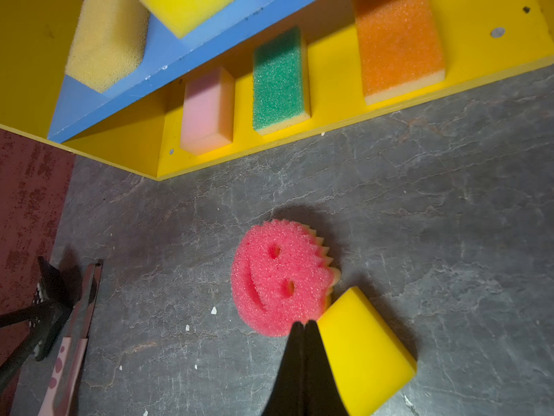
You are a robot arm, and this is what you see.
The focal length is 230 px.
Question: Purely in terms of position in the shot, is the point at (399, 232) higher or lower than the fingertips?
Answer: higher

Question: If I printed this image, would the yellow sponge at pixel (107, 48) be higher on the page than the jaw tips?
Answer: yes

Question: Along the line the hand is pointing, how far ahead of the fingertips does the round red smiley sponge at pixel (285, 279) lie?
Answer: roughly 4.0 in

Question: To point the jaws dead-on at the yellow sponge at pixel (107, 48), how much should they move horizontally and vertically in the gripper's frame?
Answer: 5.8 in left / 4.2 in up

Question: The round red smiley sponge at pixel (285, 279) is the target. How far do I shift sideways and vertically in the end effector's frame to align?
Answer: 0.5 in left / 2.7 in down

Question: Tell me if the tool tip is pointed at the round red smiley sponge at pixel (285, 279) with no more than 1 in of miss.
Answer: no

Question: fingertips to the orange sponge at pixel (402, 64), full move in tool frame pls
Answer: 3.8 in right / 3.8 in up / 7.1 in forward

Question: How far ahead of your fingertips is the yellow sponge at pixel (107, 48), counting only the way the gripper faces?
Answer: roughly 6.0 in

